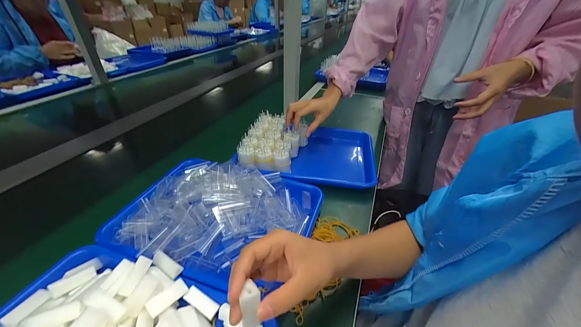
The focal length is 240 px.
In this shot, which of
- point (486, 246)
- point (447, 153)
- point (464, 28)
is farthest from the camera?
point (447, 153)

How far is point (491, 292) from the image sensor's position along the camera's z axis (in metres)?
0.215

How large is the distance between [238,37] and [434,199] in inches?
79.65

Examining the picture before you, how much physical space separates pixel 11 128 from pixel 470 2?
210.5cm

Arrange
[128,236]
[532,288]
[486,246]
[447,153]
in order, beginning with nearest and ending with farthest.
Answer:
[532,288] < [486,246] < [128,236] < [447,153]

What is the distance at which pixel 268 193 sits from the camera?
46.5cm

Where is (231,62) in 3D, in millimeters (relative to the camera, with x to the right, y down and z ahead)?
(-493, -840, 2029)

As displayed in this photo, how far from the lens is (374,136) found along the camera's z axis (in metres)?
0.873

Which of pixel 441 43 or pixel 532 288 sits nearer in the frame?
pixel 532 288

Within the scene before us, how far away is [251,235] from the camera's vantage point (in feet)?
1.332

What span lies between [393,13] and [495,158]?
1.863 ft

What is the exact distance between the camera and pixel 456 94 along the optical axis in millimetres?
585

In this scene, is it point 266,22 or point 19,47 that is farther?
point 266,22

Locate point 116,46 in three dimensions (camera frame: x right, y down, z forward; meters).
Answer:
(-1.152, -0.775, 1.621)

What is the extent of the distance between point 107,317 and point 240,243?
0.182 metres

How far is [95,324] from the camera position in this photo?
246 millimetres

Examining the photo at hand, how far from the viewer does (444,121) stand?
0.664 m

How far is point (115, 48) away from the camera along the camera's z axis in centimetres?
162.1

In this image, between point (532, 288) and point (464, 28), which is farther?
point (464, 28)

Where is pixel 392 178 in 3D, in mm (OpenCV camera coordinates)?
(341, 49, 819)

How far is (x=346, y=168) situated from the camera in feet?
2.292

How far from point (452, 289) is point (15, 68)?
171.1cm

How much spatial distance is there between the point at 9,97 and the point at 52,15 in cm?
60.8
